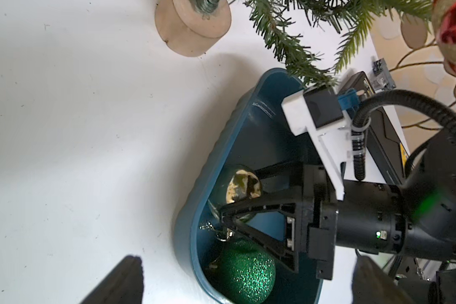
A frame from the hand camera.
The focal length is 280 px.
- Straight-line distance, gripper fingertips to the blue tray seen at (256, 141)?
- The gap is 11.0in.
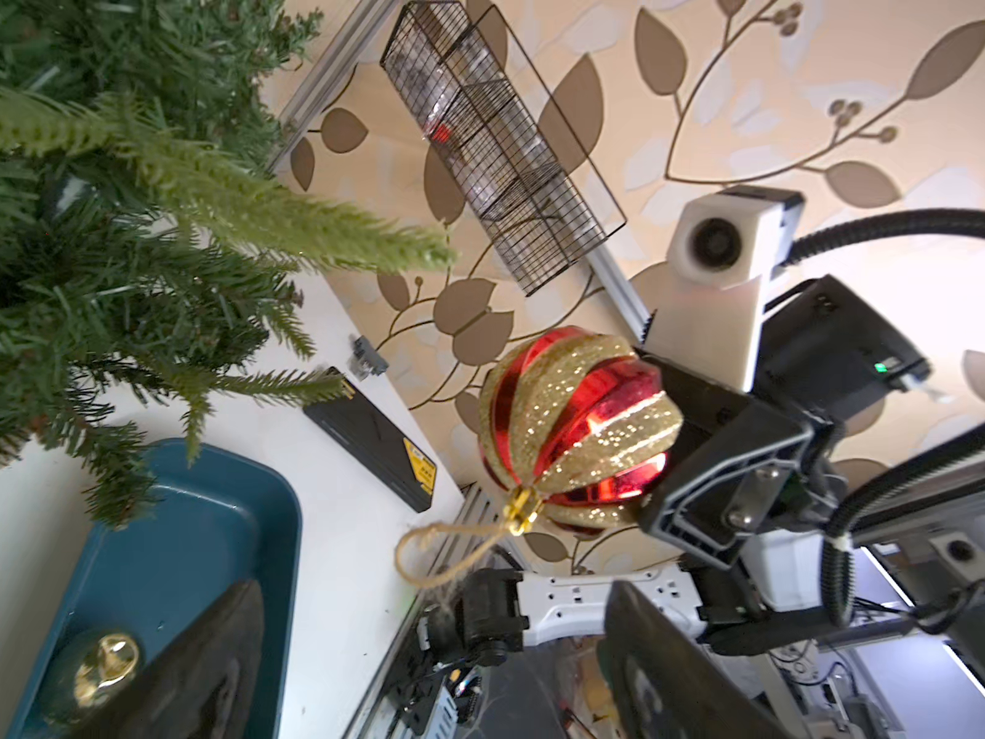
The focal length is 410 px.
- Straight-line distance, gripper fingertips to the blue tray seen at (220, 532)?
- The gap is 15.4in.
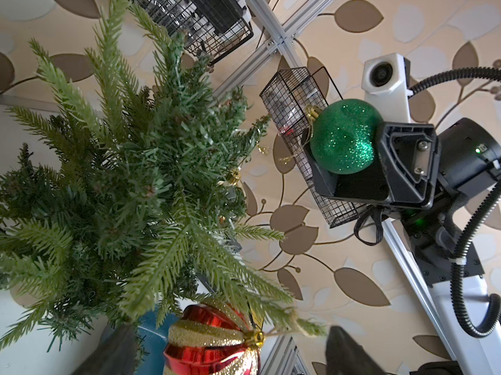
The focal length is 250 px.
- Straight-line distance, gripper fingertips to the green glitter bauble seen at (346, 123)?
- The gap is 7.2in.
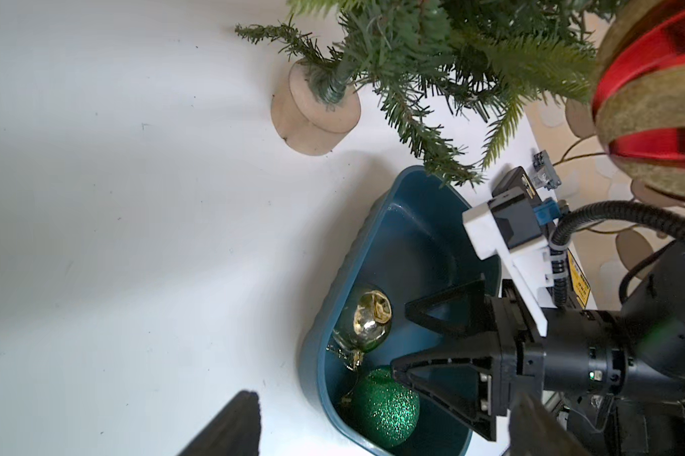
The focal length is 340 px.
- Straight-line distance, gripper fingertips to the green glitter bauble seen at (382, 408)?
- The gap is 7.5in.
